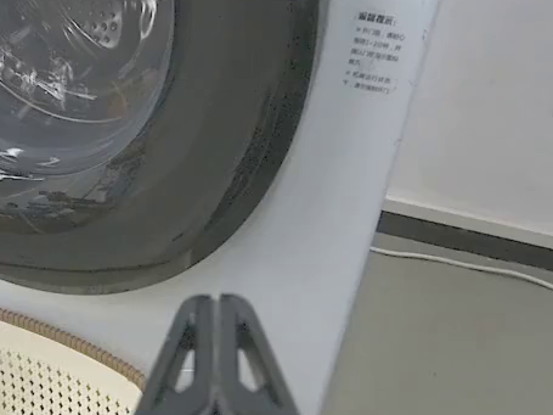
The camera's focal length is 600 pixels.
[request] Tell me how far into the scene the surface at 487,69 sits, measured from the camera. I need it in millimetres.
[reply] Approximately 900 mm.
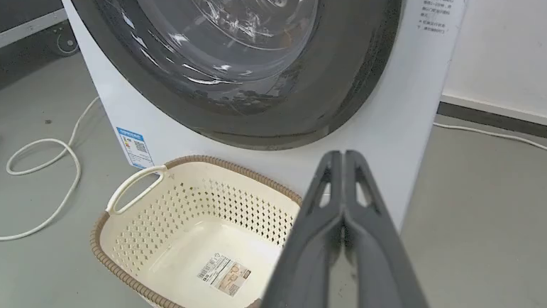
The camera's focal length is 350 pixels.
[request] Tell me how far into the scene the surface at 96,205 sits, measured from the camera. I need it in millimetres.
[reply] Approximately 803 mm.
